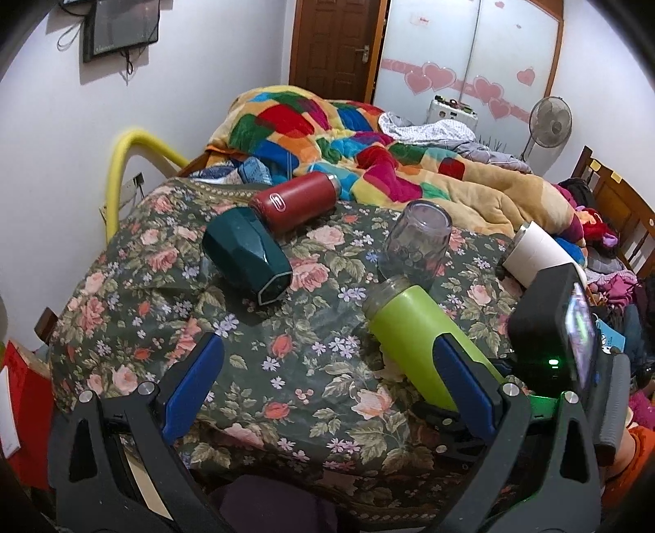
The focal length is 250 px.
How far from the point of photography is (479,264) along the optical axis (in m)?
0.309

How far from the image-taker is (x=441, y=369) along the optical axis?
0.325 feet

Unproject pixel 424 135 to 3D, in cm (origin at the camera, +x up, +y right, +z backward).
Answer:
(48.5, 36.7, -81.7)

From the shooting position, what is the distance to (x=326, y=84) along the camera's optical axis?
2132mm

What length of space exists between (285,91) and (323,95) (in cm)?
188.4

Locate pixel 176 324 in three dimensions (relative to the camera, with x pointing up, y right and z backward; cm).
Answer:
(-7.6, -19.3, -27.3)

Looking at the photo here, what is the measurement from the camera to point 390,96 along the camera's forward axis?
1.659 m

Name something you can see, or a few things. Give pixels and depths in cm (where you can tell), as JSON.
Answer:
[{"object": "colourful quilt", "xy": [369, 148], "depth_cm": 66.9}, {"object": "dark teal faceted cup", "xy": [246, 254], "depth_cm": 21.5}, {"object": "bedspread", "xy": [287, 361], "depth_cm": 21.2}, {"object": "upside-down purple glass", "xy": [418, 242]}, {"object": "white cup", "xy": [536, 254], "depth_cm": 24.2}, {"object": "red flask", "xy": [295, 201], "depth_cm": 28.9}]

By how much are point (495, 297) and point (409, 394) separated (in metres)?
0.178

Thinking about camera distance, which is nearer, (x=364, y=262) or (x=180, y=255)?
(x=364, y=262)

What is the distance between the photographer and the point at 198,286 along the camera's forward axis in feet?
0.976

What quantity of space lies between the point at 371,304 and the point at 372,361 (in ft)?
0.190

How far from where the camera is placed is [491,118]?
58.75 inches

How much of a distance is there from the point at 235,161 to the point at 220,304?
22.43 inches

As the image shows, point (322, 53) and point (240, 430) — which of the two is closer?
point (240, 430)

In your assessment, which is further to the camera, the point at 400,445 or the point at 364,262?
the point at 364,262

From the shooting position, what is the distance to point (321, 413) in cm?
18.3

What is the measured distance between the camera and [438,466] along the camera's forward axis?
114mm
